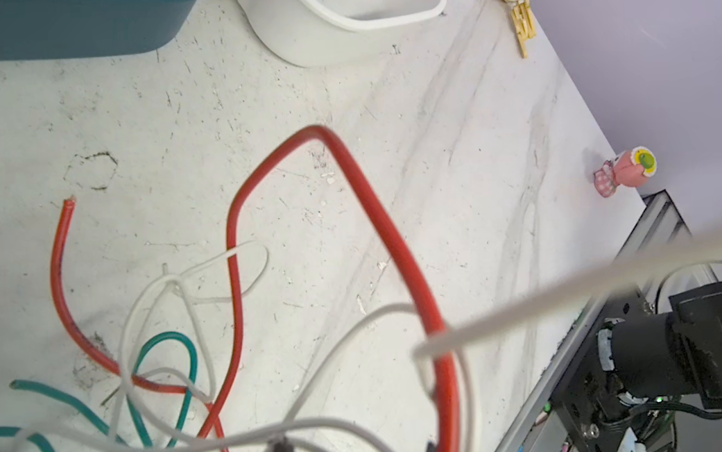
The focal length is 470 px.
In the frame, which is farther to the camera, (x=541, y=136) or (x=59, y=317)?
(x=541, y=136)

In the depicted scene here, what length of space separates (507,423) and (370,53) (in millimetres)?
279

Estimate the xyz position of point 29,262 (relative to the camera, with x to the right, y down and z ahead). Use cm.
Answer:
(-14.7, 1.4, 21.1)

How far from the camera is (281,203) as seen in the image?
0.958ft

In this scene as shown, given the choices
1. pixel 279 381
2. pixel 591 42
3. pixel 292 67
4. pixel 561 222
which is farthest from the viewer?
pixel 591 42

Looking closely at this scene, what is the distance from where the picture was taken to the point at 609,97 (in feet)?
2.098

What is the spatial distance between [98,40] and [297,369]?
190mm

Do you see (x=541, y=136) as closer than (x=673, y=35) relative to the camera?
Yes

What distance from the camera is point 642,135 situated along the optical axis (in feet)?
2.069

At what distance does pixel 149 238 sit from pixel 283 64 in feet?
0.495

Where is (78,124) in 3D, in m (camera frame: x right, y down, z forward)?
(-0.144, -0.049, 0.240)

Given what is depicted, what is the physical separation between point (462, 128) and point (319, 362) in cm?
24.6

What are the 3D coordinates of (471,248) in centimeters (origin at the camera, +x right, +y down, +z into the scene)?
(8.9, 1.6, 37.9)

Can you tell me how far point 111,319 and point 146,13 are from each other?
0.448ft

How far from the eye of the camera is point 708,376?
0.339m

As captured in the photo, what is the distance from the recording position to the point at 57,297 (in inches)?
8.36

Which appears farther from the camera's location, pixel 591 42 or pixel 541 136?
pixel 591 42

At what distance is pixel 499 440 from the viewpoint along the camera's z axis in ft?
1.089

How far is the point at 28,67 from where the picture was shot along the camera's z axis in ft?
0.771

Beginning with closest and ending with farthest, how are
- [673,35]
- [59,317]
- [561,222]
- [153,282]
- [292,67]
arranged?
1. [59,317]
2. [153,282]
3. [292,67]
4. [561,222]
5. [673,35]

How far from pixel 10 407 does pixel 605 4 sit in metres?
0.701

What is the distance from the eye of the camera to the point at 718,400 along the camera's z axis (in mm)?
339

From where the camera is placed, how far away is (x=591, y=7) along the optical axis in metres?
0.610
